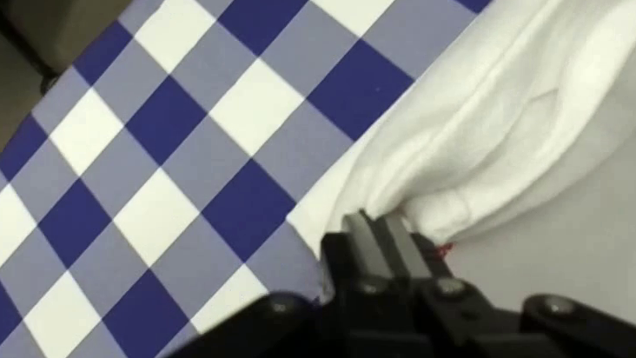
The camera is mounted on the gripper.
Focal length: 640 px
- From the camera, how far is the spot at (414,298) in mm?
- 135 mm
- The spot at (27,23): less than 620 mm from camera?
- no
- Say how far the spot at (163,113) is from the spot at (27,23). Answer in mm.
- 1369 mm
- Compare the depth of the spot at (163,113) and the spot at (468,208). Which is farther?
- the spot at (163,113)
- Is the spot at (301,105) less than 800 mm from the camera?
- yes
